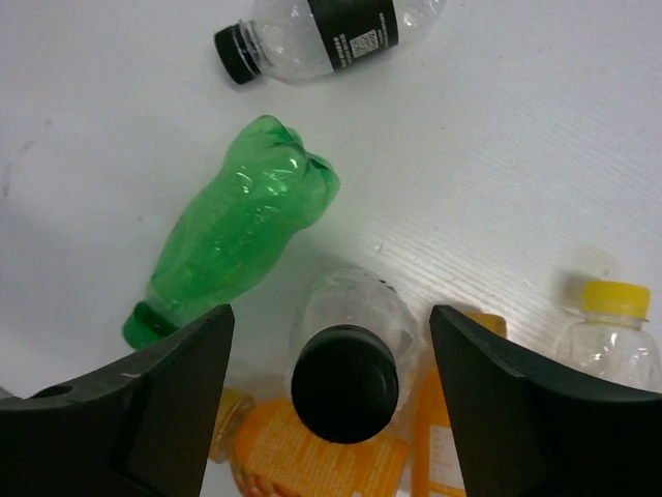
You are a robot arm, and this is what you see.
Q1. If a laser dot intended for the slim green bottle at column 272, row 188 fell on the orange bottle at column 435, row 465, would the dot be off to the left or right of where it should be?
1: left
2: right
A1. 2

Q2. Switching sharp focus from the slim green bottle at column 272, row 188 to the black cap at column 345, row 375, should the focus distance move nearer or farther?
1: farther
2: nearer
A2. 2

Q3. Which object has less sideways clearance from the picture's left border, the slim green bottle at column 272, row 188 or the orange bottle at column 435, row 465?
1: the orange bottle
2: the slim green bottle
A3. 2

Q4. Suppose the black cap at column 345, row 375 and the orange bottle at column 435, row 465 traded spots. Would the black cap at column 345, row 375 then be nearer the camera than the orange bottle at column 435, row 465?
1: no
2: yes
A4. 1

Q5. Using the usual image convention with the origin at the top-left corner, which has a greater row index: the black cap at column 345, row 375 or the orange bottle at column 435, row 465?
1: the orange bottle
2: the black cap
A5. 1

